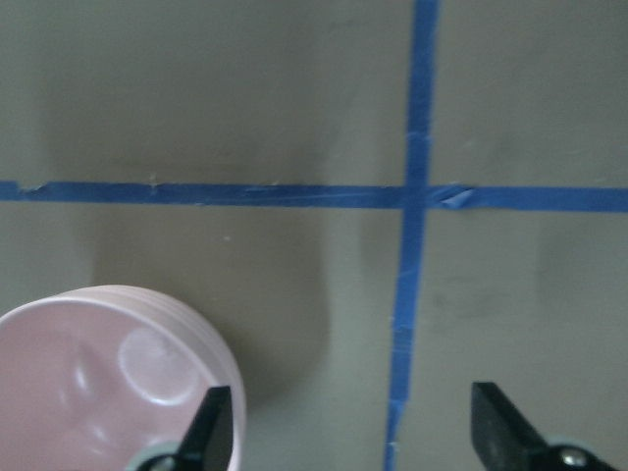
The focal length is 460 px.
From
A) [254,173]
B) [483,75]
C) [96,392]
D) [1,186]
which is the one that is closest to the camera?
[483,75]

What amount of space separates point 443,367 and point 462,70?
0.131 m

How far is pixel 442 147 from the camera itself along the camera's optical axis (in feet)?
0.608

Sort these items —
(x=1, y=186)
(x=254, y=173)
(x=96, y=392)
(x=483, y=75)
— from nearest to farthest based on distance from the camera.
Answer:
1. (x=483, y=75)
2. (x=254, y=173)
3. (x=1, y=186)
4. (x=96, y=392)

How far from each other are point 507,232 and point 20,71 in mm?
225

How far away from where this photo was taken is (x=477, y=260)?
0.644 ft

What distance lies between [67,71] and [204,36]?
0.215 ft

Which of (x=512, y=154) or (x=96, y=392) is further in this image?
(x=96, y=392)

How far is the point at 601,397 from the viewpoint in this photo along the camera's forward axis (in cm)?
20.5

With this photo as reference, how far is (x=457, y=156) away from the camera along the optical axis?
7.30 inches

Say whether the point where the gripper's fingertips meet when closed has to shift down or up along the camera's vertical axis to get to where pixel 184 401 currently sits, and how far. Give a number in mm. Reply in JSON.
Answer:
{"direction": "down", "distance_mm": 29}

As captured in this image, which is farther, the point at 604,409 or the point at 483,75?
the point at 604,409

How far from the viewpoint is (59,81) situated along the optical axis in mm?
201

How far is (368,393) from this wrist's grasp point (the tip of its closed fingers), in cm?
6.6

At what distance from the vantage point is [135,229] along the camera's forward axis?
0.216 m

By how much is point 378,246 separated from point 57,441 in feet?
0.607

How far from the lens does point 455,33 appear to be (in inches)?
6.80

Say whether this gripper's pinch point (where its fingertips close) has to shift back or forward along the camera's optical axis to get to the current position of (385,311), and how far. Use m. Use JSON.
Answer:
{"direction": "forward", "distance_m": 0.049}

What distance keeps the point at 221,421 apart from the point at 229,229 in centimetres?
9.6

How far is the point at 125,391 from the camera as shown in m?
0.244

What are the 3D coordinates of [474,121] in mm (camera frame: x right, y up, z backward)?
(63, 46, -181)

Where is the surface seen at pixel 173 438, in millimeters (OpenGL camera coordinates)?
(-77, -109, -247)

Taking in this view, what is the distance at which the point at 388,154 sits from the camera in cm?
18.9

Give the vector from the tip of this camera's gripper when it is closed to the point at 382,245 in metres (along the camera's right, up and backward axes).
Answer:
(0.017, 0.054, -0.040)

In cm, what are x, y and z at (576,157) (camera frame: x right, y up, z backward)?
(10.3, 3.1, -17.9)

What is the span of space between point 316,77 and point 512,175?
0.292ft

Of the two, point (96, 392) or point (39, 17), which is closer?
point (39, 17)
